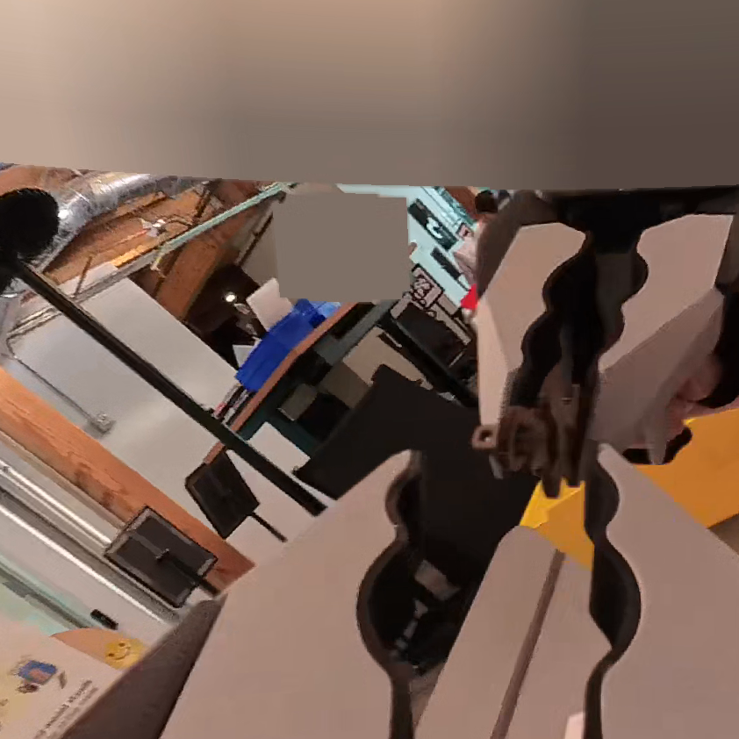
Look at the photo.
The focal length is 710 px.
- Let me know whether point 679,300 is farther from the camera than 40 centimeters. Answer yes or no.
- no
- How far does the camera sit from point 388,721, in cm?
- Its depth is about 7.1 centimeters.
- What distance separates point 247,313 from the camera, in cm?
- Around 271.7 centimeters.
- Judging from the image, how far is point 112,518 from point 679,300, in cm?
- I'd say 333.9 centimeters.
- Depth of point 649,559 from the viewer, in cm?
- 9.0 centimeters or so.
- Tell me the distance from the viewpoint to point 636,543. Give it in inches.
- Somewhere near 3.7 inches.
